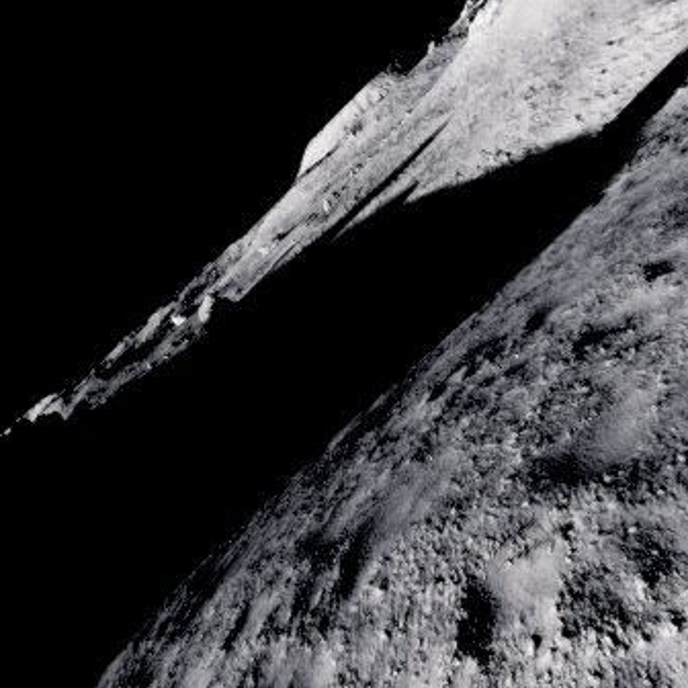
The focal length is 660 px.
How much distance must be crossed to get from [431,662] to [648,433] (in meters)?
1.92

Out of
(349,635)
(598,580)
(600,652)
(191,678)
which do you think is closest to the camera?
(600,652)

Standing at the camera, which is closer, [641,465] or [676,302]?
[641,465]

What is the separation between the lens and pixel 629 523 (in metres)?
3.66

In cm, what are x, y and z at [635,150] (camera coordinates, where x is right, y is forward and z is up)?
(997, 2132, 665)

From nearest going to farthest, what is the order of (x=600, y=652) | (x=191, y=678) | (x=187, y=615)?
1. (x=600, y=652)
2. (x=191, y=678)
3. (x=187, y=615)

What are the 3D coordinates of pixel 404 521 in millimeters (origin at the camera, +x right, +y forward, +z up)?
(565, 6243, -1544)

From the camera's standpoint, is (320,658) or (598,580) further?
(320,658)

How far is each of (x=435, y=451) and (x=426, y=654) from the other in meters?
3.13

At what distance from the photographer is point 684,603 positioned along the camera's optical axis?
9.86 ft

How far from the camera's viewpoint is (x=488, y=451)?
610 centimetres

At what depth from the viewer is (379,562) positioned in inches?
234

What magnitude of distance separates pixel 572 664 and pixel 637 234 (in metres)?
6.87

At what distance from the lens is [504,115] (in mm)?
48436

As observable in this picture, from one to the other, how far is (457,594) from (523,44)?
7072 centimetres

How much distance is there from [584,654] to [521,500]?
5.07ft

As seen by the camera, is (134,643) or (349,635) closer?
(349,635)

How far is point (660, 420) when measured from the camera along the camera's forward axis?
4.21 m

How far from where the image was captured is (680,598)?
304 centimetres

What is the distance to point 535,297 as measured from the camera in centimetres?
1067

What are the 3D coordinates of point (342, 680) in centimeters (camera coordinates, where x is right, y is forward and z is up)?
(1, 498, -228)

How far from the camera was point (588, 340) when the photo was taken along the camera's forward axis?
21.4ft

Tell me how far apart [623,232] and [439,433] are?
181 inches
